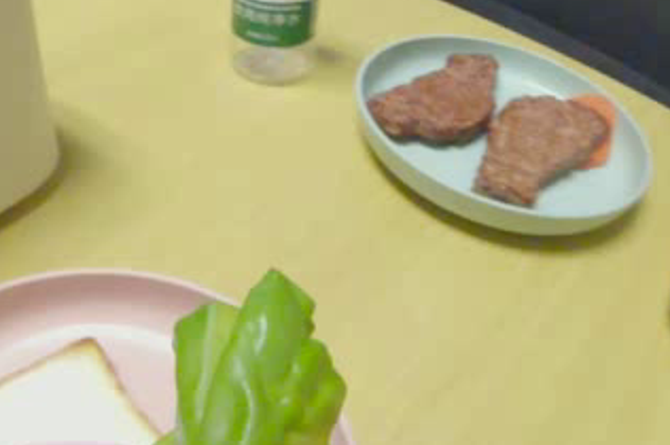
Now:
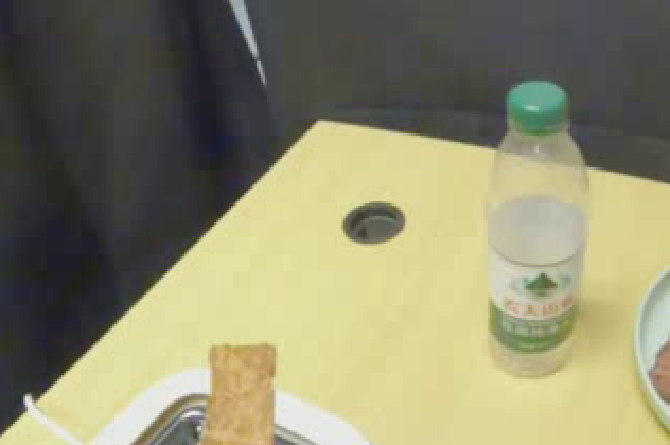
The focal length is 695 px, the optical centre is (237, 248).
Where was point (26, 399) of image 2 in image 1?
out of view
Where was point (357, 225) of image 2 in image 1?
out of view
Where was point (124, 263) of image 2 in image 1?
out of view
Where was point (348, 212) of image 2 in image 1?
out of view
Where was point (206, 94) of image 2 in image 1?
out of view
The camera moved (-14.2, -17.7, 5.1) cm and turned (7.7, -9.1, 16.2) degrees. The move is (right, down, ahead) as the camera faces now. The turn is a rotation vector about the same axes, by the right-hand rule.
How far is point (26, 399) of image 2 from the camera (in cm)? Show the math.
Same point in image 1: out of view, so can't triangulate
Depth ≈ 76.4 cm
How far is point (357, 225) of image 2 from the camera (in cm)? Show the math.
Same point in image 1: out of view, so can't triangulate
Depth ≈ 63.3 cm
